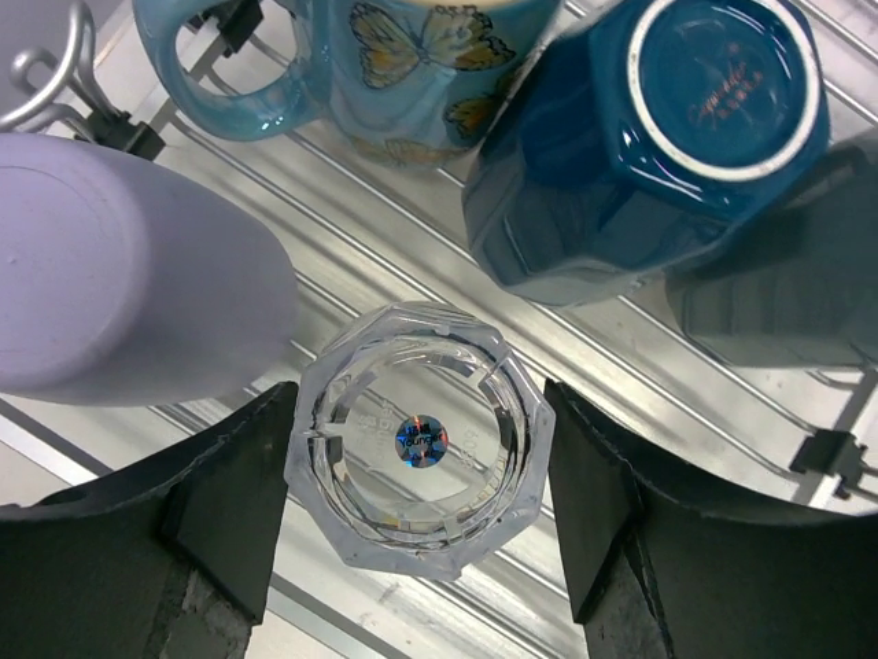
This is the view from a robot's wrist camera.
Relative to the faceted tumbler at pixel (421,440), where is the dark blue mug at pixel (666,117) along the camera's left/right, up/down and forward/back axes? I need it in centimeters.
Right 5.4 centimeters, up 7.3 centimeters and back 1.8 centimeters
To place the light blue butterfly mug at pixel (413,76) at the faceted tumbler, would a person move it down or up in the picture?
Down
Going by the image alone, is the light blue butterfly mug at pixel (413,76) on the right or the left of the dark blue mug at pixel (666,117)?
Left
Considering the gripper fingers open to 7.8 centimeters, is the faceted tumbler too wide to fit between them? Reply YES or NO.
NO
